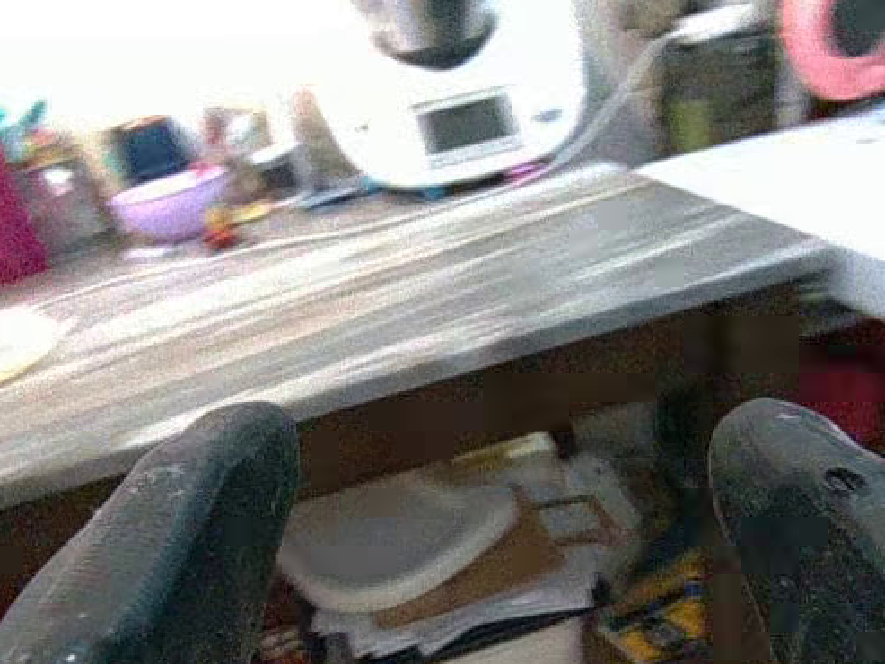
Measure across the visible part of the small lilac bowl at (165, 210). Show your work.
True size ≈ 11.7 cm
Opposite edges: (123, 223), (221, 194)
Apparent size = √((221 - 123)² + (223 - 194)²) = 102 px
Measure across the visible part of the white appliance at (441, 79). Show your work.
True size ≈ 28.6 cm
Opposite edges: (316, 79), (584, 79)
Apparent size = 584 - 316 = 268 px
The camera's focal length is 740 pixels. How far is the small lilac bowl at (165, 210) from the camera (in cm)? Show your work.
Depth = focal length · true size / apparent size = 740 · 11.7 / 102 = 84.9 cm
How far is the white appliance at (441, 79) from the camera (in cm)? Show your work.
Depth = focal length · true size / apparent size = 740 · 28.6 / 268 = 79.0 cm
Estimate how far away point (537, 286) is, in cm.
49.5
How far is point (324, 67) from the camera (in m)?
0.786
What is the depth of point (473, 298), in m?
0.498
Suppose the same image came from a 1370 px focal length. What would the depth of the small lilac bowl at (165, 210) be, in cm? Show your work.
Depth = focal length · true size / apparent size = 1370 · 11.7 / 102 = 157.1 cm
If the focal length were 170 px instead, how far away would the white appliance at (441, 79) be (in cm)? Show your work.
Depth = focal length · true size / apparent size = 170 · 28.6 / 268 = 18.1 cm
